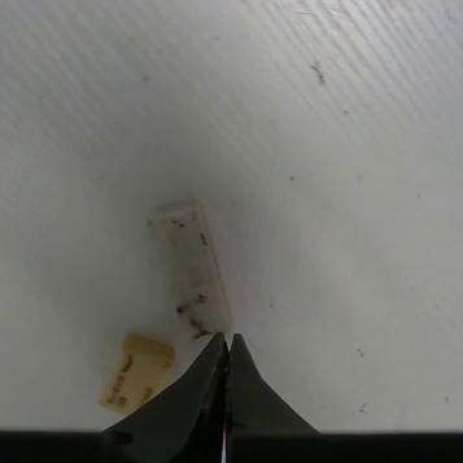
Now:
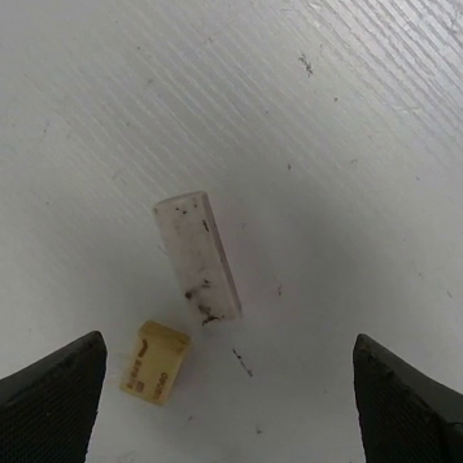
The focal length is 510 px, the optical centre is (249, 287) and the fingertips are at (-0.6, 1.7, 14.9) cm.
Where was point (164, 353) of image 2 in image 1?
[150, 368]
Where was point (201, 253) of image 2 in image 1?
[198, 268]
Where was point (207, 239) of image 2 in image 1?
[205, 253]
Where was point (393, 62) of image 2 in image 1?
[407, 79]
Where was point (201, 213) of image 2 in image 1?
[200, 226]
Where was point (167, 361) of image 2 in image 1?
[154, 376]
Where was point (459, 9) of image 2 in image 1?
out of view
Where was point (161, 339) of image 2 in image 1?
[147, 353]
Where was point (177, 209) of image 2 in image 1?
[173, 221]
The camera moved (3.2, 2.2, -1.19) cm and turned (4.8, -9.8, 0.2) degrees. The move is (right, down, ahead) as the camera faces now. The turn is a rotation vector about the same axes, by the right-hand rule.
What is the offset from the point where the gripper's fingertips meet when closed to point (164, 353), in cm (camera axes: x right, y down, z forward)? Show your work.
In image 1: (150, 368)
Lens distortion: small
Without the rotation = (150, 368) rotated by (-4.8, 9.8, -0.2) degrees = (238, 411)
Disparity in x = 238 − 164 = 74 px
Pixels from centre = 238 − 249 = -11 px
Depth = (focal length × move right − pixels from centre × move ahead) ÷ disparity = (510 × 3.2 − (-11) × (-1.19)) ÷ 74 = (1632 − 13.09) ÷ 74 = 1618.91 ÷ 74 = 21.9 cm
Right of the camera = (x − centre x) × depth ÷ focal length = (164 − 249) × 21.9 ÷ 510 = -3.6 cm
Down from the camera = (y − centre y) × depth ÷ focal length = (353 − 287) × 21.9 ÷ 510 = 2.8 cm
Offset = (right, down, depth) − fingertips = (-3.6, 2.8, 21.9) − (-0.6, 1.7, 14.9) = (-3.0, 1.1, 7.0) cm
Between the fingers? no
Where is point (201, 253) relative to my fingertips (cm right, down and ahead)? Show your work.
In image 1: (198, 268)
Lens distortion: small
Without the rotation = (198, 268) rotated by (-4.8, 9.8, -0.2) degrees = (286, 311)
Disparity in x = 286 − 201 = 85 px
Pixels from centre = 286 − 249 = 37 px
Depth = (focal length × move right − pixels from centre × move ahead) ÷ disparity = (510 × 3.2 − 37 × (-1.19)) ÷ 85 = (1632 − (-44.03)) ÷ 85 = 1676.03 ÷ 85 = 19.7 cm
Right of the camera = (x − centre x) × depth ÷ focal length = (201 − 249) × 19.7 ÷ 510 = -1.9 cm
Down from the camera = (y − centre y) × depth ÷ focal length = (253 − 287) × 19.7 ÷ 510 = -1.3 cm
Offset = (right, down, depth) − fingertips = (-1.9, -1.3, 19.7) − (-0.6, 1.7, 14.9) = (-1.3, -3.0, 4.8) cm
Between the fingers? no
